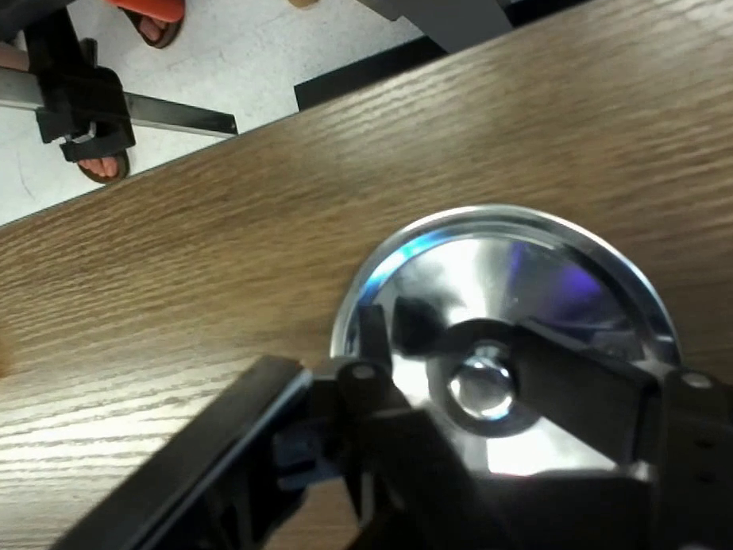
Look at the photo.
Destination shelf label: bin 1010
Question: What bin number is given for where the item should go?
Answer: Bin 1010

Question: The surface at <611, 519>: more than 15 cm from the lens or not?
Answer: No.

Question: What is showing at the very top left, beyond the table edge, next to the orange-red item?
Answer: Part of a foot in a sandal

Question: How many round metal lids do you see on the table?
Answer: There is one round metal lid on the table.

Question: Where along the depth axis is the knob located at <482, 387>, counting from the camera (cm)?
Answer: I'd estimate 12.5 cm.

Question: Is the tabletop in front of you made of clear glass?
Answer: No, the tabletop has a brown wood-grain surface.

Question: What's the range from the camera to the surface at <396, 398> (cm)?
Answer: Around 12.0 cm.

